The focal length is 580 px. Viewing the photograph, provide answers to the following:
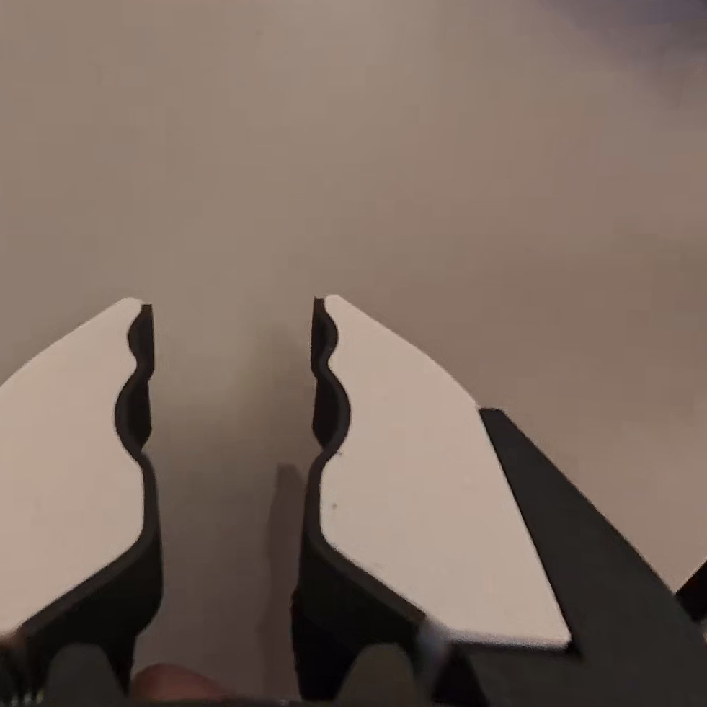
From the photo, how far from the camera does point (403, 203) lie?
0.785 feet

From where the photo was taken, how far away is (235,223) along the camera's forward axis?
21.4 centimetres

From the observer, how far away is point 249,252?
0.211 m

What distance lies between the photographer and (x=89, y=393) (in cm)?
8.9

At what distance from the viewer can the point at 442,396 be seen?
0.100 meters

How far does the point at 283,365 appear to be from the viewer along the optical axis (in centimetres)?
19.5

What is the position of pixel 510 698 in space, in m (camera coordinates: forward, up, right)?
(0.061, -0.033, 0.014)

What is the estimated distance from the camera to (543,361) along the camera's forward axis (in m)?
0.224

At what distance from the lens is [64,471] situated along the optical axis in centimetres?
7.5

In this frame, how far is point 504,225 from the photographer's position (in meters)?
0.247

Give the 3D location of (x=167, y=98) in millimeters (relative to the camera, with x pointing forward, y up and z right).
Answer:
(232, 108, -80)
